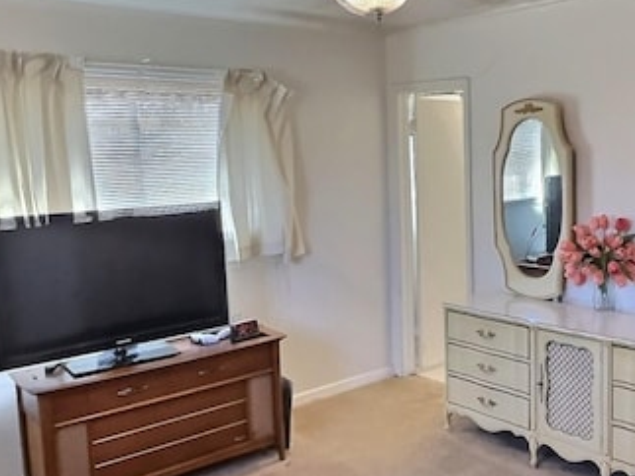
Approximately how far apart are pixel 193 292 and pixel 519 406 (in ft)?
5.78

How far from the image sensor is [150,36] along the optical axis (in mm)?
3732

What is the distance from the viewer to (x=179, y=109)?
383 cm

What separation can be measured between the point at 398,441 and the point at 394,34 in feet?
8.53

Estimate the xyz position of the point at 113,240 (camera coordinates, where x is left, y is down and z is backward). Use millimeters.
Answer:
(932, 13, -3324)

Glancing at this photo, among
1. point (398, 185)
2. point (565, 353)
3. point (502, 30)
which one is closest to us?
point (565, 353)

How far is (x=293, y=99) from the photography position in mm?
4245

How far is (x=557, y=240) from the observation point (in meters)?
3.78

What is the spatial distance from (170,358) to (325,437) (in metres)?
1.09

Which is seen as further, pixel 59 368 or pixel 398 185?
pixel 398 185

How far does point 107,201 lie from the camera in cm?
362

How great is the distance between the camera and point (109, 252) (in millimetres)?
3317

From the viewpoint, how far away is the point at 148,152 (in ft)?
12.2

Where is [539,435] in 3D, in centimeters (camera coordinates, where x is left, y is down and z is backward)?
(-112, 99, -341)

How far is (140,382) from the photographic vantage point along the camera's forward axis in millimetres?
3271

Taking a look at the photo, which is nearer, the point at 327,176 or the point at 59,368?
the point at 59,368

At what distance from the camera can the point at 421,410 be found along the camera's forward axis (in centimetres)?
426

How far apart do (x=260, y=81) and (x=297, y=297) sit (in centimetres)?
133

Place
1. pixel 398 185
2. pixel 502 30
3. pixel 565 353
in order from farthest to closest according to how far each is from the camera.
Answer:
pixel 398 185 > pixel 502 30 > pixel 565 353

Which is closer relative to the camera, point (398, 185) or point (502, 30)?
point (502, 30)

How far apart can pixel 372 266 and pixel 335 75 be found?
4.21ft

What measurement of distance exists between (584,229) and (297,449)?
1930mm

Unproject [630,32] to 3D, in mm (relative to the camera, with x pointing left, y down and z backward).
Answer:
(-1545, -1016, -3304)
